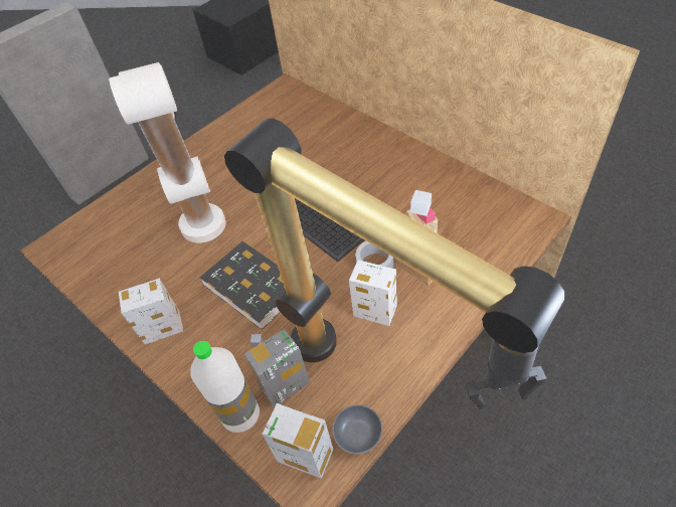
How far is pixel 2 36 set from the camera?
2.302 m

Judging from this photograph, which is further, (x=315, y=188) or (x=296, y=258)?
(x=296, y=258)

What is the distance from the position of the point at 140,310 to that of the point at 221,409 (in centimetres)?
33.2

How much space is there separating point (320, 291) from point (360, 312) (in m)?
0.218

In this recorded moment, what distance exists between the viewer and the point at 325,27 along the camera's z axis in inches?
69.44

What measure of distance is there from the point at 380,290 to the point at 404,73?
2.404 feet

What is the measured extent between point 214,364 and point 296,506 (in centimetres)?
35.4

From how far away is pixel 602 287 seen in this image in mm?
2330

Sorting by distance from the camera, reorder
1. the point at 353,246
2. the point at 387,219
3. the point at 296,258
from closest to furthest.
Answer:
the point at 387,219
the point at 296,258
the point at 353,246

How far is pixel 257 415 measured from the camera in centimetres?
126.0

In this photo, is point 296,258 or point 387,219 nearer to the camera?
point 387,219

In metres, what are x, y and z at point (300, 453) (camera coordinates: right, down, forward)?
(-0.072, 0.385, 1.077)

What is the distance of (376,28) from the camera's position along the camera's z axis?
5.281ft

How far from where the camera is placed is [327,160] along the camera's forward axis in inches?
69.88

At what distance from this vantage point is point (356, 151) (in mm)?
1790

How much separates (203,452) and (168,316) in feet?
2.974

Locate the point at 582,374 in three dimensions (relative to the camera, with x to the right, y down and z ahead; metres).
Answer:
(0.945, 0.468, 2.099)

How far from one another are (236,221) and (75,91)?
1462 mm

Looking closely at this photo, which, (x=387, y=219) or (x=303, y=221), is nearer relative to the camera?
(x=387, y=219)

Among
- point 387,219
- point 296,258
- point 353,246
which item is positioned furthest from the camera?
point 353,246

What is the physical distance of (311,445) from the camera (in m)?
1.047

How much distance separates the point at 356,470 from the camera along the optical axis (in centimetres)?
117.6

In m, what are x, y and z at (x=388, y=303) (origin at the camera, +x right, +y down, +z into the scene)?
(0.119, 0.117, 1.301)
